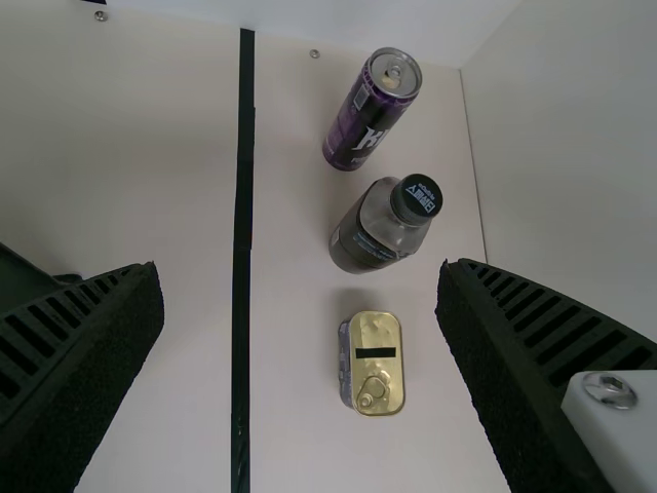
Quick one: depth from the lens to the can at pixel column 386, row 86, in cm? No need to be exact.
About 36 cm
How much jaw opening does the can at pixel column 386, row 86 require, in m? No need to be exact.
About 0.05 m
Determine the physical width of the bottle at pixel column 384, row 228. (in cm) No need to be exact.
About 7 cm
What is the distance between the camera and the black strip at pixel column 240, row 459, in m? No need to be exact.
About 0.38 m
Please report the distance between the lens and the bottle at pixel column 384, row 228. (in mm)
About 348 mm
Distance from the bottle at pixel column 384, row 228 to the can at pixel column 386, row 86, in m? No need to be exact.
About 0.13 m
